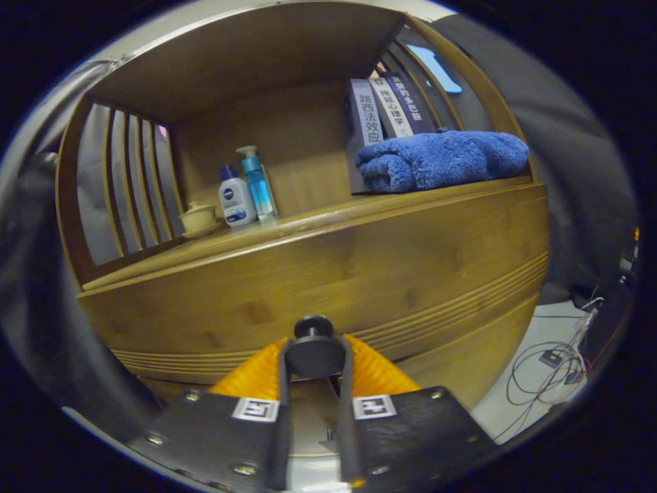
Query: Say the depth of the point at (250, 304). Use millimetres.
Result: About 143 millimetres
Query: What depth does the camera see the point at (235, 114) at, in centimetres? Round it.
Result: About 42 centimetres
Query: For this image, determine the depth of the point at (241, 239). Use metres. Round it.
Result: About 0.14 metres
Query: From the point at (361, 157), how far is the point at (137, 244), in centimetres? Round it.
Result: About 38 centimetres
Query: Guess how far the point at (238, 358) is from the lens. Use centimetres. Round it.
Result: About 15 centimetres
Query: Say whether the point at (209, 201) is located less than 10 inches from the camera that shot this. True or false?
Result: False
